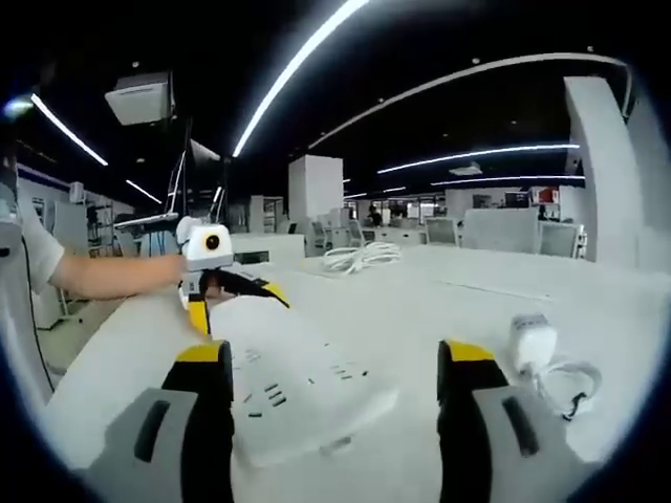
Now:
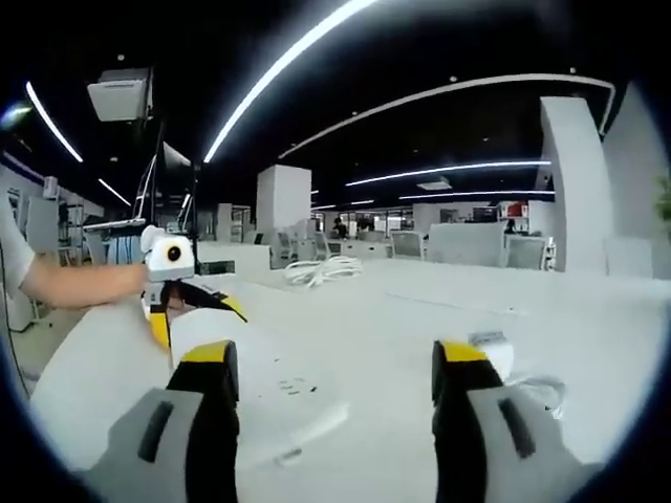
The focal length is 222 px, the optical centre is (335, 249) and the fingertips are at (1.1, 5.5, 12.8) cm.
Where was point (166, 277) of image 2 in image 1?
[204, 266]
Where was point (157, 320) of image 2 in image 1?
[196, 308]
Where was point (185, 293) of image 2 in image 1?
[224, 281]
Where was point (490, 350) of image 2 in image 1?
[532, 334]
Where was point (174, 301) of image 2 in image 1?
[212, 290]
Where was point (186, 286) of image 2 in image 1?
[225, 274]
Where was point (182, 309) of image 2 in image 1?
[221, 298]
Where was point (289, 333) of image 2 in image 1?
[334, 319]
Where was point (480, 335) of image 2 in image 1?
[524, 318]
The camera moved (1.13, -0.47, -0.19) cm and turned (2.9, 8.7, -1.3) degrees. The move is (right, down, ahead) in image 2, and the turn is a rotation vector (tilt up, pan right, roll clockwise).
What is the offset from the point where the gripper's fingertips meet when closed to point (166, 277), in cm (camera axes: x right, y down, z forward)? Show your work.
In image 1: (204, 266)
Lens distortion: too large to triangulate
Estimated depth: about 23.4 cm
Right of the camera: about -22.8 cm
Down from the camera: about 3.7 cm
Offset = (right, down, depth) - fingertips = (-22.8, 3.7, 23.4) - (1.1, 5.5, 12.8) = (-23.9, -1.8, 10.6) cm
If I closed now, would that point be between the fingertips? no
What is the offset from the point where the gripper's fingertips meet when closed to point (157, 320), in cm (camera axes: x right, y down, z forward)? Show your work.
In image 1: (196, 308)
Lens distortion: too large to triangulate
Estimated depth: about 18.5 cm
Right of the camera: about -20.4 cm
Down from the camera: about 8.1 cm
Offset = (right, down, depth) - fingertips = (-20.4, 8.1, 18.5) - (1.1, 5.5, 12.8) = (-21.5, 2.6, 5.7) cm
If I closed now, would that point be between the fingertips? no
